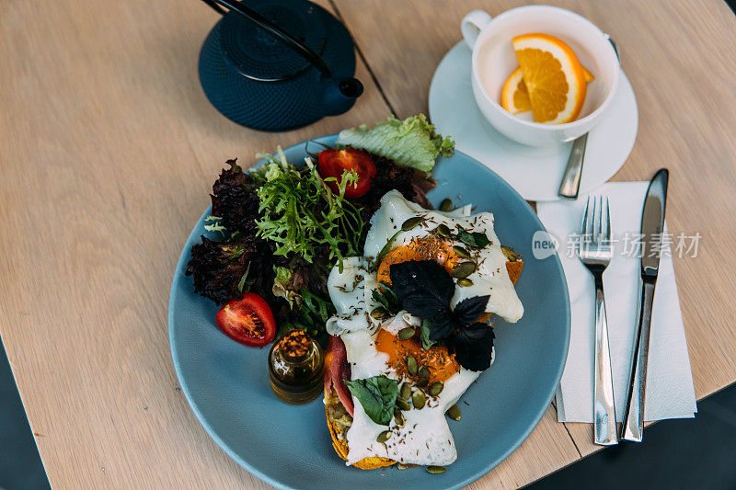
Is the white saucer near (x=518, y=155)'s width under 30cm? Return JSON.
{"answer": true}
